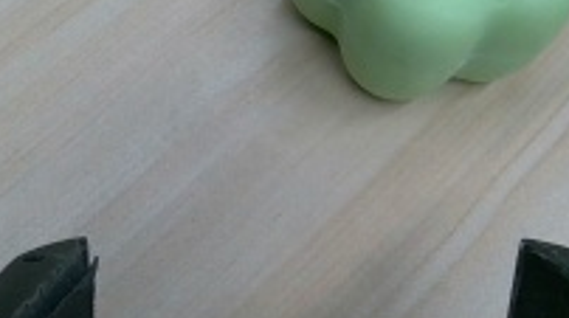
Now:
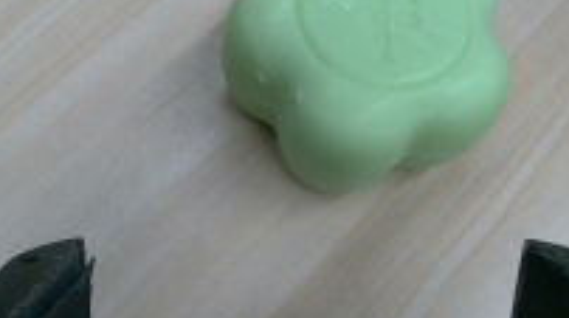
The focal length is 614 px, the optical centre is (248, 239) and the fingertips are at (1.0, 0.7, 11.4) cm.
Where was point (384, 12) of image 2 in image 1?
out of view
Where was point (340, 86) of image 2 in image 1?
out of view
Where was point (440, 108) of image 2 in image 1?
out of view
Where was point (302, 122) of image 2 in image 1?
[374, 10]
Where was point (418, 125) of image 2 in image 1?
[490, 17]
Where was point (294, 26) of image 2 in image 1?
out of view
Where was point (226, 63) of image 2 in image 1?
out of view
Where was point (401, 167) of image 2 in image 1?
[463, 76]
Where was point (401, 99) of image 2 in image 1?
out of view
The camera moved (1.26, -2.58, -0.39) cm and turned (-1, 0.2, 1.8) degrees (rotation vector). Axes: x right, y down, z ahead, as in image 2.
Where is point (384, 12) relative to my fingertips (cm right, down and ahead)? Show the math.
In image 1: out of view, so can't triangulate
Depth by eye ≈ 13.0 cm
Right of the camera = (x - centre x) * depth / focal length = (384 - 248) * 13.0 / 614 = 2.9 cm
Down from the camera = (y - centre y) * depth / focal length = (12 - 239) * 13.0 / 614 = -4.8 cm
Offset = (right, down, depth) - fingertips = (2.9, -4.8, 13.0) - (1.0, 0.7, 11.4) = (1.9, -5.5, 1.6) cm
Would the fingertips close on that exact spot? no
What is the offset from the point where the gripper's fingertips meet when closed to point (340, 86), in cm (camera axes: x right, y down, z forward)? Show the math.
In image 1: out of view, so can't triangulate
Depth by eye ≈ 12.6 cm
Right of the camera = (x - centre x) * depth / focal length = (340 - 248) * 12.6 / 614 = 1.9 cm
Down from the camera = (y - centre y) * depth / focal length = (86 - 239) * 12.6 / 614 = -3.1 cm
Offset = (right, down, depth) - fingertips = (1.9, -3.1, 12.6) - (1.0, 0.7, 11.4) = (0.9, -3.8, 1.2) cm
Would the fingertips close on that exact spot? no
